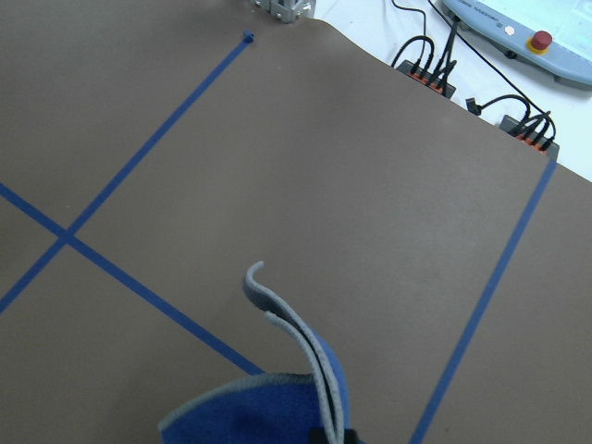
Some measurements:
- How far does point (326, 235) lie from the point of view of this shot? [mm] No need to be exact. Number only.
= 469
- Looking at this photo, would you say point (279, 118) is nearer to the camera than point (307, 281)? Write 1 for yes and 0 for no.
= 0
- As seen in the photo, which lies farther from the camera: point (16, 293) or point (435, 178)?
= point (435, 178)
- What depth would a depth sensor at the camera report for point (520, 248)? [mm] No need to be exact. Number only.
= 482
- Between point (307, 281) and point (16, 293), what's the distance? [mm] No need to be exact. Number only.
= 290
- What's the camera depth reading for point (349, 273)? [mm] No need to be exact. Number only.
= 456
